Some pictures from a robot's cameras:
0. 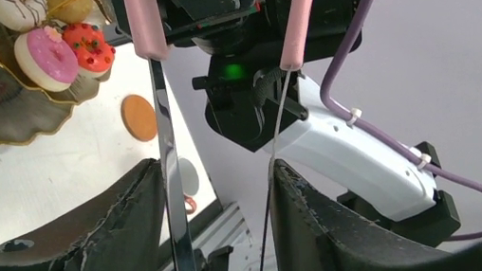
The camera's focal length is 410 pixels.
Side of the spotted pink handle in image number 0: left.
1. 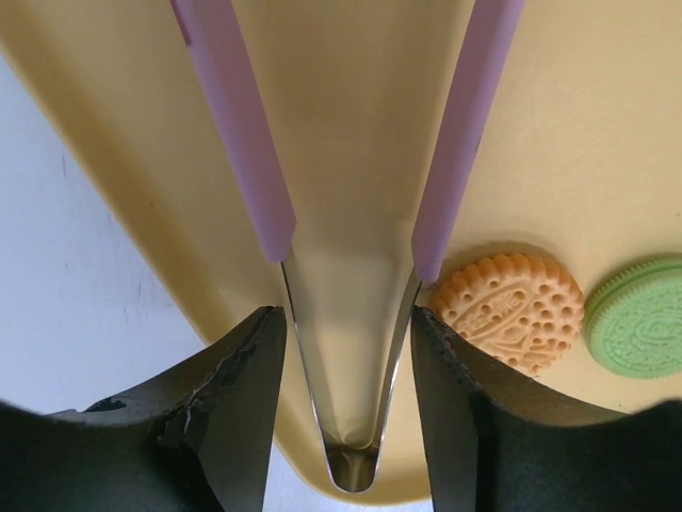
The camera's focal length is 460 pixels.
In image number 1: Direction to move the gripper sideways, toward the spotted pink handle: right.
